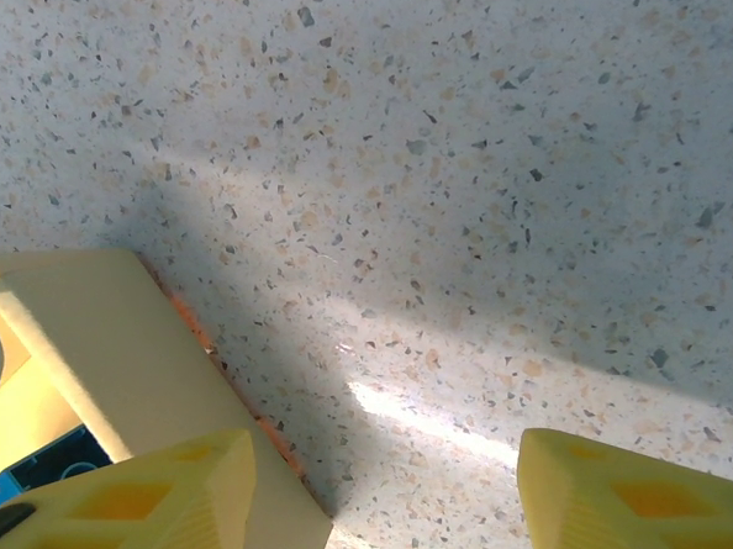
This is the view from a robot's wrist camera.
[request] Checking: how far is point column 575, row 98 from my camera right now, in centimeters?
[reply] about 9.9 cm
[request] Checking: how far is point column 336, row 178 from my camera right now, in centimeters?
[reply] about 11.9 cm
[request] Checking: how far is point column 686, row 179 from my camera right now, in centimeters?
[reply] about 9.5 cm
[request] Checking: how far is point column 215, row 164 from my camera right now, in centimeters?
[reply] about 12.9 cm
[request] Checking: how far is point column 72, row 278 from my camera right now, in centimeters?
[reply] about 11.9 cm
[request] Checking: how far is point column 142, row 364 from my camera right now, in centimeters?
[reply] about 12.4 cm
